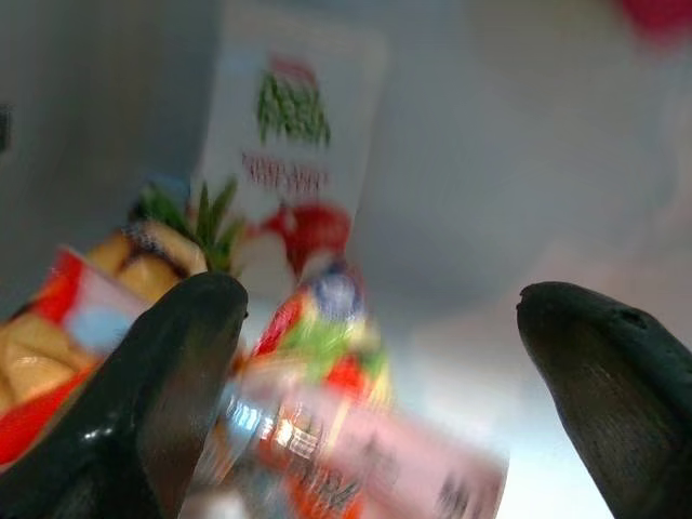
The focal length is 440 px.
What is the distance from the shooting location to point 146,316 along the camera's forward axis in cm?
7.3

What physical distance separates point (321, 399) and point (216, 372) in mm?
45

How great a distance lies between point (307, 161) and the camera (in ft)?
0.579

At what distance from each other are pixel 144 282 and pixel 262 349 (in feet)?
0.128

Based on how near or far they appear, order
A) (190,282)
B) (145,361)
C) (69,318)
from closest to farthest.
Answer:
(145,361)
(190,282)
(69,318)

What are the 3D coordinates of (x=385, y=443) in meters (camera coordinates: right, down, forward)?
(0.011, 0.052, 0.119)

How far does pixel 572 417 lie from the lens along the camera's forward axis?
0.273 feet

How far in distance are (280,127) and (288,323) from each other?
79mm

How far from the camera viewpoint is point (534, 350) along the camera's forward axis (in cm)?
9.6

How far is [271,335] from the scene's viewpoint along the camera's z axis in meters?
0.136

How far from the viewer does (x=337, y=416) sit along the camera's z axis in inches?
4.74

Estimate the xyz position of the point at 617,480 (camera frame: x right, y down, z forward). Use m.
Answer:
(0.046, 0.038, 0.072)

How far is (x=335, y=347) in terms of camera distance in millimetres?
140

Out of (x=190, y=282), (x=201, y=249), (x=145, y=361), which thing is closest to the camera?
(x=145, y=361)

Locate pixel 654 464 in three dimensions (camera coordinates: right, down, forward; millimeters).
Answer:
(46, 31, 64)

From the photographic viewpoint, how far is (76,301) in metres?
0.112

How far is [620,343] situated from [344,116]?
5.37 inches

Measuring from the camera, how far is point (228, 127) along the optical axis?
0.543 feet

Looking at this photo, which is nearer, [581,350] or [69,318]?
[581,350]

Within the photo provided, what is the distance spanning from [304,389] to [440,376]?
0.102m

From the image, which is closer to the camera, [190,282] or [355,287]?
[190,282]

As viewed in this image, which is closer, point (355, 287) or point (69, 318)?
point (69, 318)

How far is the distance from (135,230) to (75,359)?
4.7 centimetres
